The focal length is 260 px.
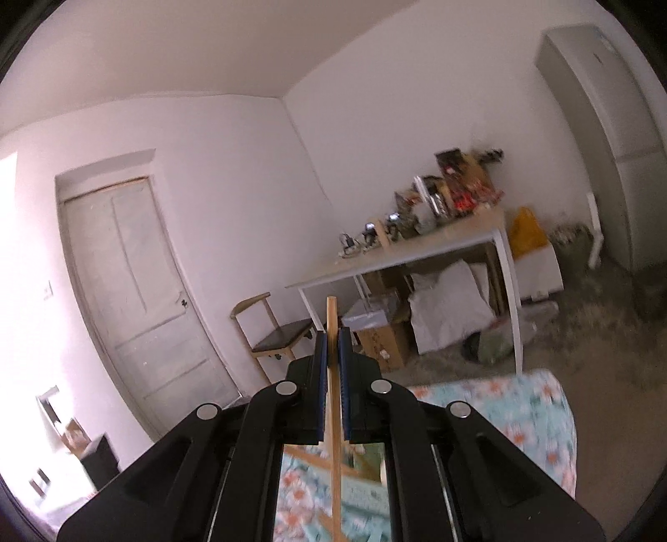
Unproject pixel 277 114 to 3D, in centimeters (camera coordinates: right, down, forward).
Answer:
(-61.3, -188.6, 253.4)

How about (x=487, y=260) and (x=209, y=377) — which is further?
(x=209, y=377)

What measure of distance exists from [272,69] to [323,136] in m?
0.972

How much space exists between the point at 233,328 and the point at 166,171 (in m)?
1.356

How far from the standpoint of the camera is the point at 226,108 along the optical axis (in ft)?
6.772

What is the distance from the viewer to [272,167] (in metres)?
2.336

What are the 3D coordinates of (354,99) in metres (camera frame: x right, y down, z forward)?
(0.244, -1.742, 2.099)

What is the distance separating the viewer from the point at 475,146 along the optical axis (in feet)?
5.349

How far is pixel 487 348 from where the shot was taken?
1093 mm

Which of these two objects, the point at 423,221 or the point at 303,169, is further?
the point at 303,169

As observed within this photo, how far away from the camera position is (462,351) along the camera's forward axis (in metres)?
1.321

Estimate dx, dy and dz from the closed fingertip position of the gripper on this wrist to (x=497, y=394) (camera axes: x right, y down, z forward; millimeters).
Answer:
(302, 180, 228)

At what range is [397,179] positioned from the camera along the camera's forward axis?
2164 mm

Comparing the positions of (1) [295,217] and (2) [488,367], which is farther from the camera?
(1) [295,217]

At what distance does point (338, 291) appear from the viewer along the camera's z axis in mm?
2516

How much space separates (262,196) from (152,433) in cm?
214.3

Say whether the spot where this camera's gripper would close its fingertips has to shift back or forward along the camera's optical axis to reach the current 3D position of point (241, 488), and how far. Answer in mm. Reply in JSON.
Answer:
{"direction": "back", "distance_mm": 91}

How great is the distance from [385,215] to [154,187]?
6.793ft

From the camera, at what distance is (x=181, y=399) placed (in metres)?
1.509

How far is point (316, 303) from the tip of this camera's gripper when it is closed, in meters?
2.192

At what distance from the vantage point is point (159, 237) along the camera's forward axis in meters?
1.632

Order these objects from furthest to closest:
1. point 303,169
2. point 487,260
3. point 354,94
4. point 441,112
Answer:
1. point 303,169
2. point 354,94
3. point 441,112
4. point 487,260

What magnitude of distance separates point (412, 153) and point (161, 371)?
2.665 meters

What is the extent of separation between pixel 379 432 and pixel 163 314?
1.965 metres

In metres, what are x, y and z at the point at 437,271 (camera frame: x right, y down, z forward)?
(0.751, -0.032, 1.697)

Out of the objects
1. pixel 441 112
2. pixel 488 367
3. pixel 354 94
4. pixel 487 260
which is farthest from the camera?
pixel 354 94

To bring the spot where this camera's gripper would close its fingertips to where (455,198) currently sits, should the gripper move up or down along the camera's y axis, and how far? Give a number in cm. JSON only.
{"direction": "up", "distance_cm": 45.4}
